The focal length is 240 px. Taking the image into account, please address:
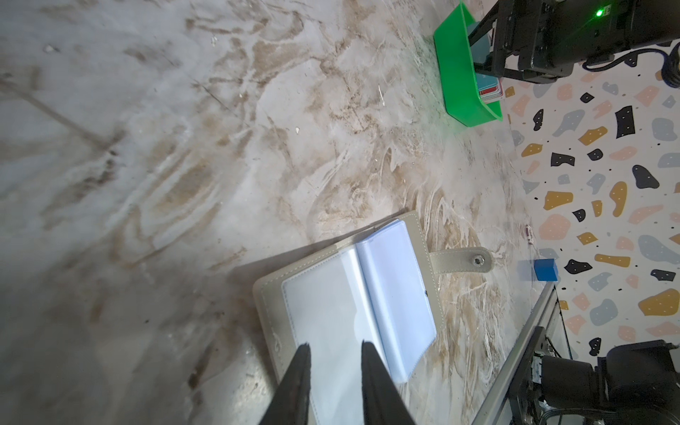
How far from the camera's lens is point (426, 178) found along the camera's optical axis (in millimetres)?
252

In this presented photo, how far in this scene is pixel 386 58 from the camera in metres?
0.24

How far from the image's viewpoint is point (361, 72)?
20.7 cm

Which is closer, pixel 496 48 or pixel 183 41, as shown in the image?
pixel 183 41

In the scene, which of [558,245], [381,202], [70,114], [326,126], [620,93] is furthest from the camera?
[558,245]

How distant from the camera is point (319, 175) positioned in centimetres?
15.8

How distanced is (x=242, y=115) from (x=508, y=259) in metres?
0.43

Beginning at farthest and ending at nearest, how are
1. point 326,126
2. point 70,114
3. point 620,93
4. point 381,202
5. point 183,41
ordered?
point 620,93
point 381,202
point 326,126
point 183,41
point 70,114

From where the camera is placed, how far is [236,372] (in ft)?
0.36

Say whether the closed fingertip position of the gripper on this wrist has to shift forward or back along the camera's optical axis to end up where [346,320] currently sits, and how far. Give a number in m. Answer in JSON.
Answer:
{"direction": "forward", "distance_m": 0.047}

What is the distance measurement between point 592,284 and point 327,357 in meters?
0.71

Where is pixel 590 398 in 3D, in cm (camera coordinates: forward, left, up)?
(30.1, -32.2, -20.7)

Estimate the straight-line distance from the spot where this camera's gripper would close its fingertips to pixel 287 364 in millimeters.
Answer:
33

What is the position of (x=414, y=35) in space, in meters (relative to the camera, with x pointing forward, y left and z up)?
(0.288, -0.095, 0.211)

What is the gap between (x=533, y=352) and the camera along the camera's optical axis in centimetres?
36.1

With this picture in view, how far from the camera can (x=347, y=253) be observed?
0.506ft

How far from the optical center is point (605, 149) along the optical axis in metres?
0.50

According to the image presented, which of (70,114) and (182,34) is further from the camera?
(182,34)

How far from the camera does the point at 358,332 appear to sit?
14.8cm

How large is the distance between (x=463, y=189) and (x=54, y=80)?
34.8 centimetres

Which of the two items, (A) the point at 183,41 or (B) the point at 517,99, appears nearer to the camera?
(A) the point at 183,41

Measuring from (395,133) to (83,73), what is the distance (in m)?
0.20

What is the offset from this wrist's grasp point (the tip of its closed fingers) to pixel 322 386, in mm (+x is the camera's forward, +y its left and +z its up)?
(33, 7, -30)

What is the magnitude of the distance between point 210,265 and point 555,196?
2.393 ft

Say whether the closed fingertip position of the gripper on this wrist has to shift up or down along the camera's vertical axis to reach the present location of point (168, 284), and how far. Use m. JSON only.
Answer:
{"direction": "up", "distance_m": 0.027}

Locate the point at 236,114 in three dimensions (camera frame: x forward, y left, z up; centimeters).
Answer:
(12.8, 5.3, 5.4)

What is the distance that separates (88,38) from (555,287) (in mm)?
821
